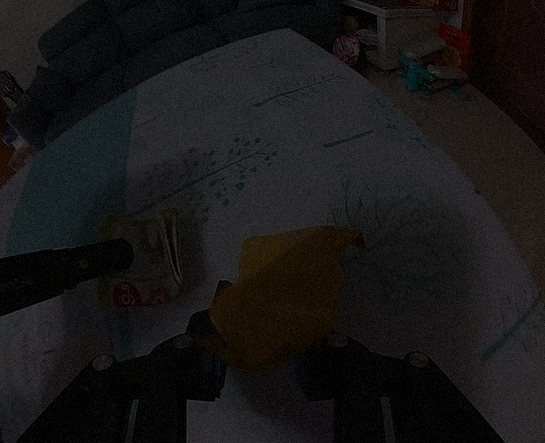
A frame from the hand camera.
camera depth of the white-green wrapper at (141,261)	14.6 cm
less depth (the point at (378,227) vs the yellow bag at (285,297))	the yellow bag at (285,297)
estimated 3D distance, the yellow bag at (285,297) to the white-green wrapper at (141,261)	10.1 cm
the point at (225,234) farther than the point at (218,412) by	5.3 cm
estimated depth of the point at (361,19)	131.1 cm
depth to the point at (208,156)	20.2 cm
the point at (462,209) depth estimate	14.0 cm
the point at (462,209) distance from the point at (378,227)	6.1 cm
